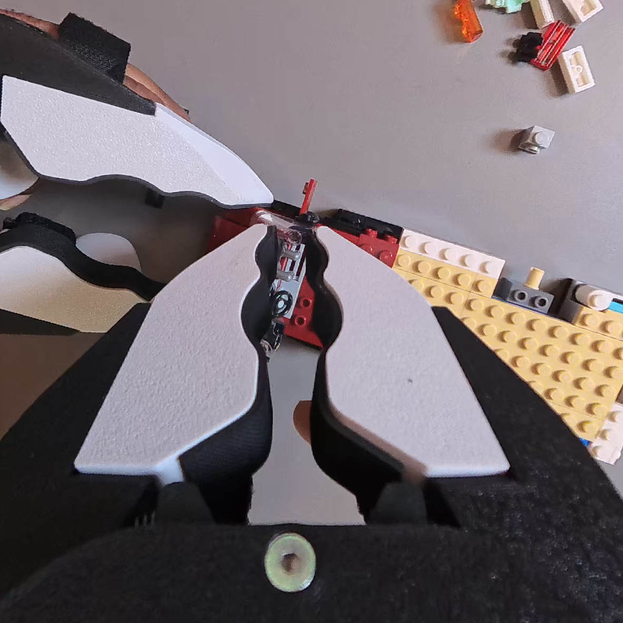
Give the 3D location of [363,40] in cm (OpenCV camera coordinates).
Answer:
(2.1, -11.6, 16.9)

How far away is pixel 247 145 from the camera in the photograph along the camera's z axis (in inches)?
7.35

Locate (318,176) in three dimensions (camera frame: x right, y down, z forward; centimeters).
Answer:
(0.2, -6.3, 18.7)

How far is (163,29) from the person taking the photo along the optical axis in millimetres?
177

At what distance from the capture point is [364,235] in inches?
6.63

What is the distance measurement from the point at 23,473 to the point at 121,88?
0.346 feet

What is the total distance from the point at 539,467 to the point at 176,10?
213 millimetres

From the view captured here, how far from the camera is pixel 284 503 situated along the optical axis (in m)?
0.234

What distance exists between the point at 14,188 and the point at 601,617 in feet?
0.605

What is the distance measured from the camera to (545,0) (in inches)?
5.95

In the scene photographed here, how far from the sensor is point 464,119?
0.173 m

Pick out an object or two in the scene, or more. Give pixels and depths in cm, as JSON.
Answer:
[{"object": "tan studded deck", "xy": [552, 349], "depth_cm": 17.5}]

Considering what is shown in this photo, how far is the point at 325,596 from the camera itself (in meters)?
0.051

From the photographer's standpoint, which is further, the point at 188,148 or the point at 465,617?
the point at 188,148

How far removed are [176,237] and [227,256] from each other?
0.105 m

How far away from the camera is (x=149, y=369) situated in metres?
0.080
